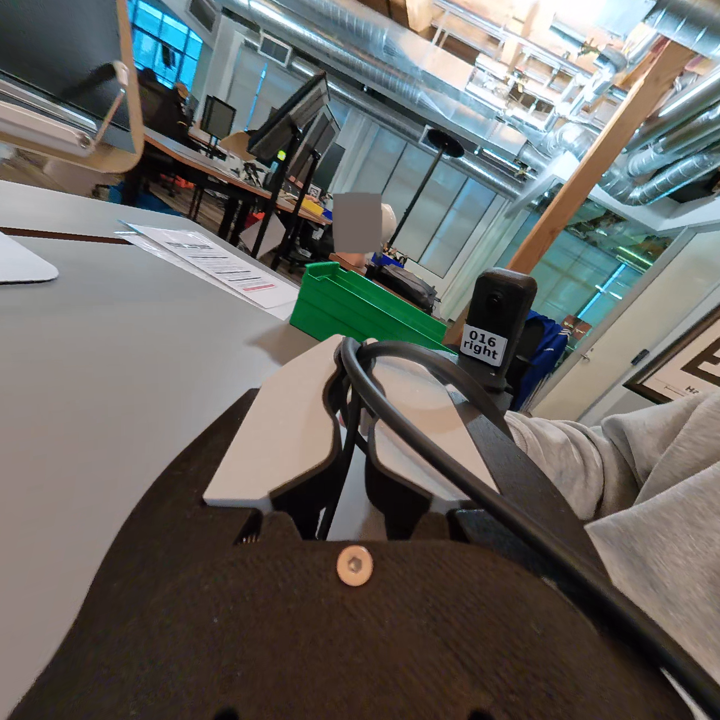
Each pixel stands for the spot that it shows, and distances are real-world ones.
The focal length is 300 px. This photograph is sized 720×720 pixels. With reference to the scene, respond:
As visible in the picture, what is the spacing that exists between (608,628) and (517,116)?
499.4cm

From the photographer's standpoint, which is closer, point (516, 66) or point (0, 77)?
point (0, 77)

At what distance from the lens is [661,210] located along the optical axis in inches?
131.29

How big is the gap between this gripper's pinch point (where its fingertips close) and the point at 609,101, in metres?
4.66

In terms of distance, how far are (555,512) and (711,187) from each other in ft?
15.33

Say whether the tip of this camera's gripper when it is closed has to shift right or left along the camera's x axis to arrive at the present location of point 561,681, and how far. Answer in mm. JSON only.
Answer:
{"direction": "right", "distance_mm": 27}

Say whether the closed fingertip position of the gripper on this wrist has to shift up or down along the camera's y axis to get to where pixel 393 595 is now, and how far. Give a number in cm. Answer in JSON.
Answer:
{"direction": "down", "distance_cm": 4.6}

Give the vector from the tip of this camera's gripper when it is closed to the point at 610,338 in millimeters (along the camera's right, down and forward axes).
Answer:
(2669, -224, 3070)

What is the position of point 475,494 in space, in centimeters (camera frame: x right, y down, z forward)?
(2.4, 2.8, 6.3)

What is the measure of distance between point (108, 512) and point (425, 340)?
400 mm

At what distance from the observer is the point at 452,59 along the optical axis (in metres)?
3.73

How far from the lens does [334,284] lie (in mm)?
464

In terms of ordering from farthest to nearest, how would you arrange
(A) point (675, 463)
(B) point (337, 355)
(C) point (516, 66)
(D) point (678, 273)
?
1. (C) point (516, 66)
2. (D) point (678, 273)
3. (A) point (675, 463)
4. (B) point (337, 355)

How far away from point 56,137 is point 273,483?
33.5 centimetres

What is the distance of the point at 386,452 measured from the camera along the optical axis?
74 millimetres

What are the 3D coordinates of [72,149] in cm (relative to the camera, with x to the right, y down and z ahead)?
(-23.7, -17.3, 24.9)

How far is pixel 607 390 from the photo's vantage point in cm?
272.2

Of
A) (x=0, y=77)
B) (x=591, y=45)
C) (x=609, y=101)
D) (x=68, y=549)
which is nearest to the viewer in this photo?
(x=68, y=549)

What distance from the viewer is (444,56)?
3727 mm

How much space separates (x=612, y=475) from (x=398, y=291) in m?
1.50

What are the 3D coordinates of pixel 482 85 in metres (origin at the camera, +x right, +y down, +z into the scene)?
(1.518, -3.406, 3.746)

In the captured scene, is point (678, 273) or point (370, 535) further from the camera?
point (678, 273)

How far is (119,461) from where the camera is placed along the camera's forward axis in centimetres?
19.2

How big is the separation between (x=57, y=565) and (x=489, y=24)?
15.165 feet

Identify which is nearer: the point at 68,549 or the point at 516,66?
the point at 68,549

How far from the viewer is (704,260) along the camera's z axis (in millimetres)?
2673

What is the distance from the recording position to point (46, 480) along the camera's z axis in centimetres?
16.6
